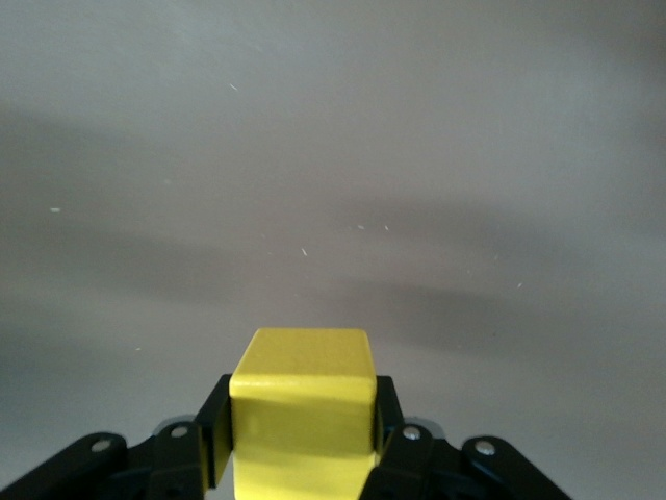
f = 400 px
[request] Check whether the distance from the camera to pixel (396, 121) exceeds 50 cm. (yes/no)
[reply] no
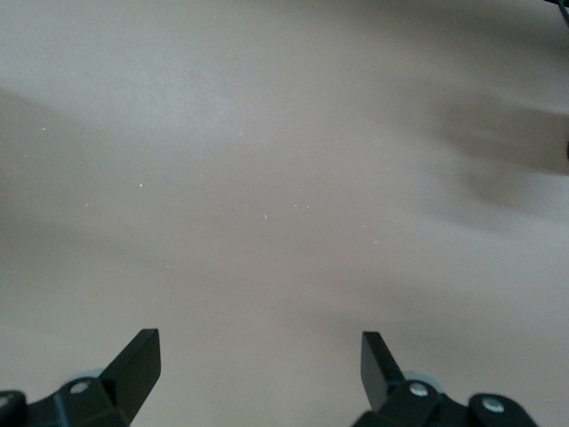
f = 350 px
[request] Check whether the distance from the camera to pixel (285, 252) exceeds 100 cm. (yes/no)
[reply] no
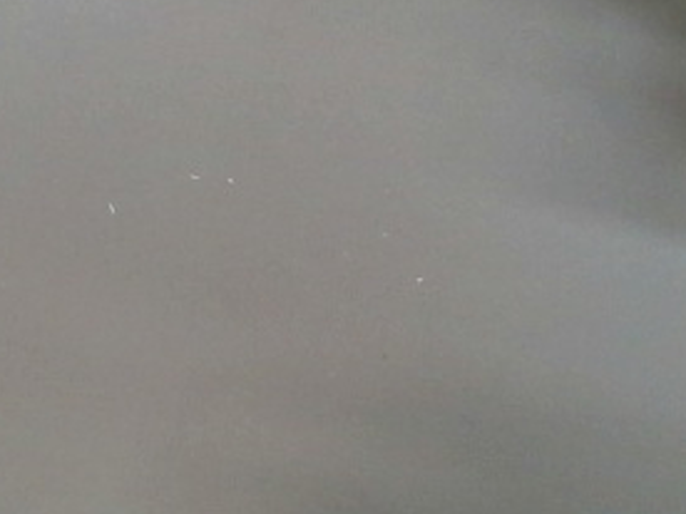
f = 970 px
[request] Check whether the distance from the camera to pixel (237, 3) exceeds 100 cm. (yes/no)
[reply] no
